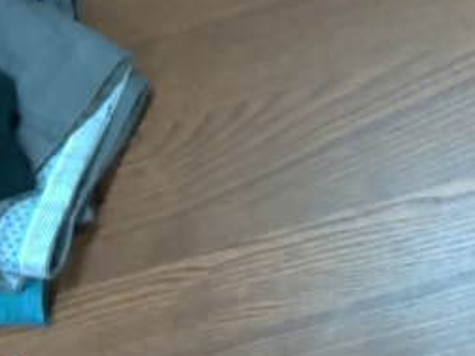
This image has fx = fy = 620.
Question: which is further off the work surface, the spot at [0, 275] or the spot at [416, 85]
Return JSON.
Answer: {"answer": "spot at [0, 275]"}

